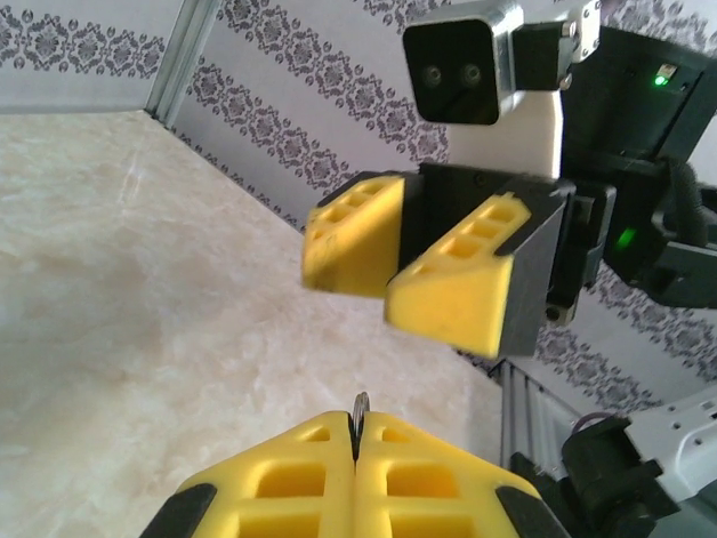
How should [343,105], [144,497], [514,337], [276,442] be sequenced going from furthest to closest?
[343,105]
[144,497]
[514,337]
[276,442]

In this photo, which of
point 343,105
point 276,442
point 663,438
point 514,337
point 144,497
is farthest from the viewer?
point 343,105

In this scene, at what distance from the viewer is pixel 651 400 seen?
0.703 meters

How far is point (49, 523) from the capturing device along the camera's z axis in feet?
0.821

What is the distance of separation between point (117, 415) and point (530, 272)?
30.6 cm

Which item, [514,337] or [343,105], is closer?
[514,337]

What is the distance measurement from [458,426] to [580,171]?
39.1 centimetres

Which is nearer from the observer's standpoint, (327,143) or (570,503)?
(570,503)

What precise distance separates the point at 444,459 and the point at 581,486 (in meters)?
0.420

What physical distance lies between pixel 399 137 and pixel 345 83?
0.380ft

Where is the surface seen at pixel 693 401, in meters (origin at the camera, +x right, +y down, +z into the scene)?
(0.296, 0.117, 0.395)

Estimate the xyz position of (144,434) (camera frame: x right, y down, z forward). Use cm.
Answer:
(-15.5, 12.0, 32.0)

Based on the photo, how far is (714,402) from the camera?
379mm

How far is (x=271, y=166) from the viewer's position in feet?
2.519

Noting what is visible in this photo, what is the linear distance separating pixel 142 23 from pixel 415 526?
30.58 inches

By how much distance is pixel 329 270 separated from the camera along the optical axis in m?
0.174

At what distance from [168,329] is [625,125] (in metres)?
0.378

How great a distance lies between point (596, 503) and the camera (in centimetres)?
38.7

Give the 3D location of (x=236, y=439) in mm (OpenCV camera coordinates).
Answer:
(-99, 138, 360)

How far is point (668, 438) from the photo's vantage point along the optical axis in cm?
38.1

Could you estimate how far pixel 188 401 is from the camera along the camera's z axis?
361mm

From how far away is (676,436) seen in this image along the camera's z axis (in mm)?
378

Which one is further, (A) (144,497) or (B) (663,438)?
(B) (663,438)
